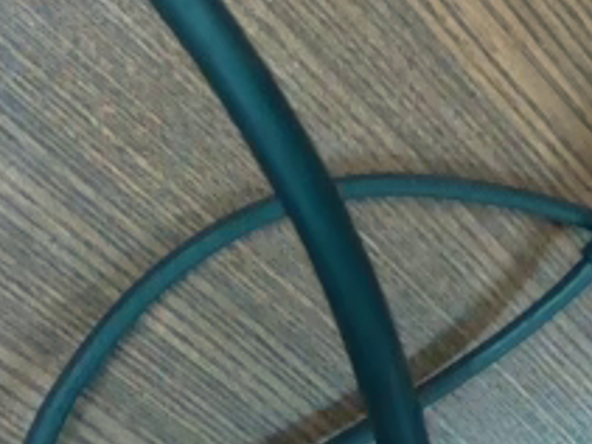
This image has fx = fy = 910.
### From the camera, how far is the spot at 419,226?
16.3 cm or so.

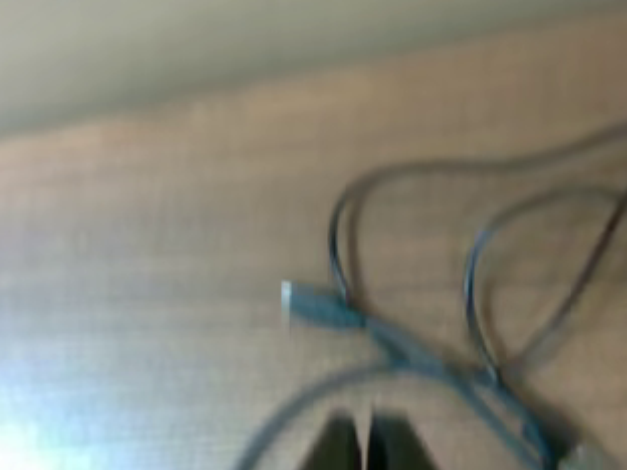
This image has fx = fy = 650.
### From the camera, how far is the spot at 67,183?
33.7 cm or so.

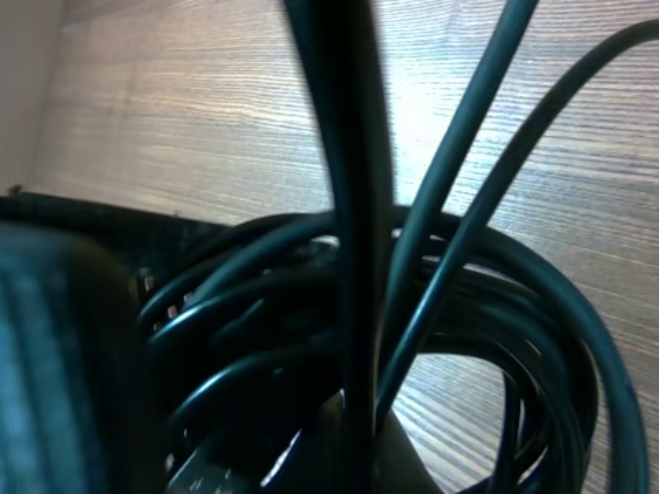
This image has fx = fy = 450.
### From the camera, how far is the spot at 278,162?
31.2 cm or so.

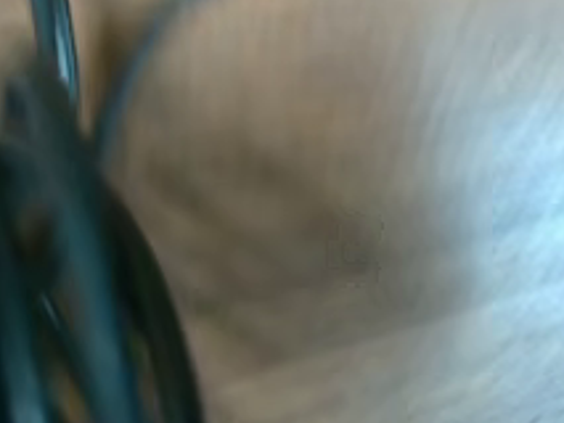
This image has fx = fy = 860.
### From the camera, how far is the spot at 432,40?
17.8 cm or so.

